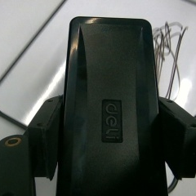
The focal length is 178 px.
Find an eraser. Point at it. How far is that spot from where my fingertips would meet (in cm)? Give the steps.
Where the fingertips would meet: pixel (107, 109), depth ≈ 11.4 cm
Eraser: pixel (111, 101), depth ≈ 8.0 cm
Ahead = object depth - fingertip depth = 8.0 - 11.4 = -3.4 cm
Right of the fingertips ≈ -0.1 cm
Down from the fingertips ≈ -0.6 cm
Distance = sqrt(ahead^2 + right^2 + down^2) = sqrt((-3.4)^2 + (-0.1)^2 + (-0.6)^2) = 3.5 cm
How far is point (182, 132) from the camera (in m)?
0.07
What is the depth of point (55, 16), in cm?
18.2
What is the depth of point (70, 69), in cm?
8.4
